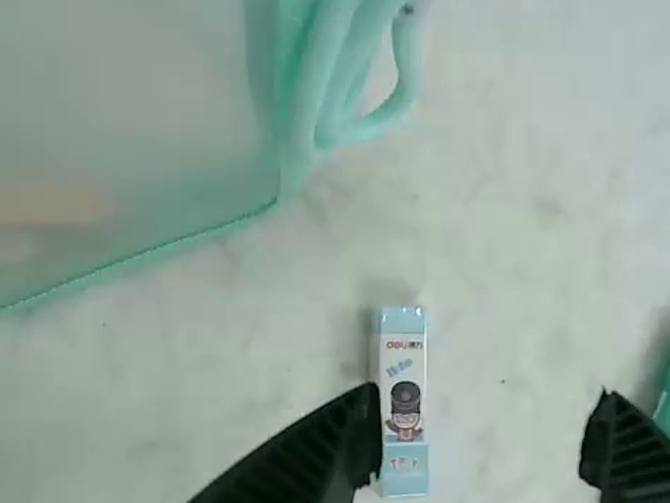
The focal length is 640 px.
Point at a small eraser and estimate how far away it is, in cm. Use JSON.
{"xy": [399, 343], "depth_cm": 20.9}
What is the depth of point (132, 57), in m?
0.207
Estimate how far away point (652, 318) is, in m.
0.241
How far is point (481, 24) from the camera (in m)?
0.235
